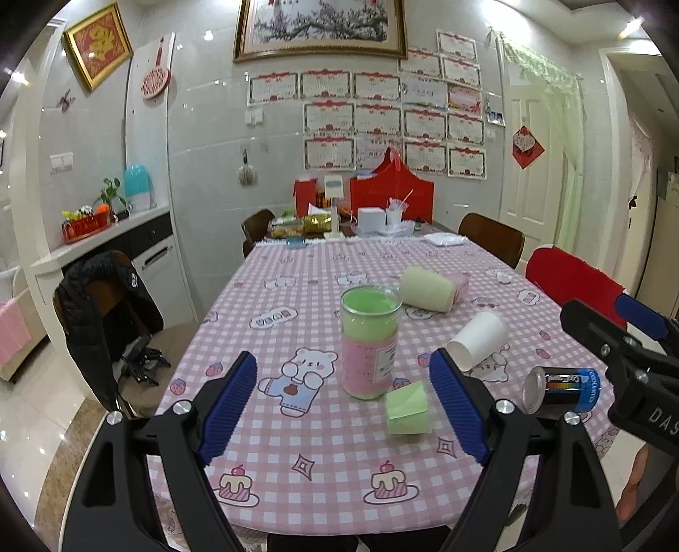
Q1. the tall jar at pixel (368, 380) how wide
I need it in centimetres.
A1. 6.1 cm wide.

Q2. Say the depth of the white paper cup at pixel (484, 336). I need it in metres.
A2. I'd say 0.335 m.

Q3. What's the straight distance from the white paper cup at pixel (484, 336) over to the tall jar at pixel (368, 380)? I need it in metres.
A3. Around 0.183 m, point to point.

